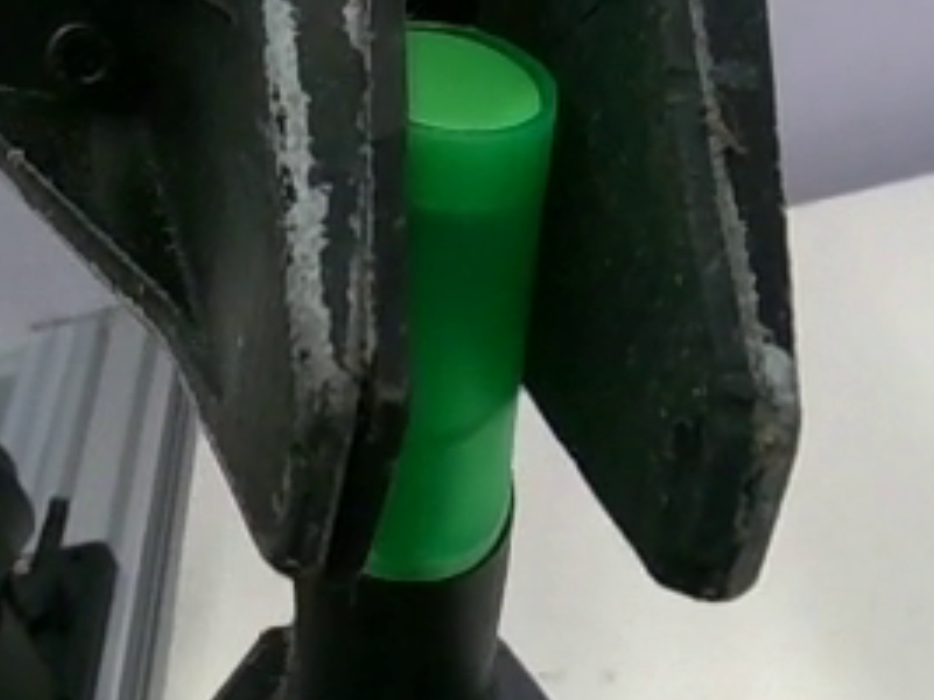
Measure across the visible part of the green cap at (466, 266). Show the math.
Actual size ≈ 3.4 cm
Edge pixels: (444, 576), (484, 35)
Size in the image = sqrt((484 - 444)^2 + (576 - 35)^2) = 542 px
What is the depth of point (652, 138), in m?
0.071
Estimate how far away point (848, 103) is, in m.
0.687
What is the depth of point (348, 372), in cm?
6.8
